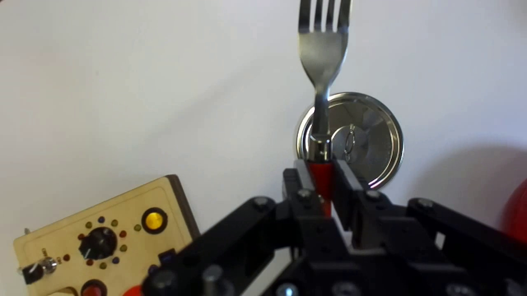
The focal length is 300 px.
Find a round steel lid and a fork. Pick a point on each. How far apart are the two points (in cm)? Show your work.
Round steel lid: at (364, 128), depth: about 28.9 cm
Fork: at (322, 45), depth: about 15.7 cm
Gap in the image plane: about 7.4 cm
Depth gap = 28.9 - 15.7 = 13.2 cm
Distance = sqrt(gap in the image plane^2 + depth gap^2) = sqrt(7.4^2 + 13.2^2) = 15.1 cm
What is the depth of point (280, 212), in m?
0.125
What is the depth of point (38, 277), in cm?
27.0
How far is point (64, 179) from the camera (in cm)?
30.8
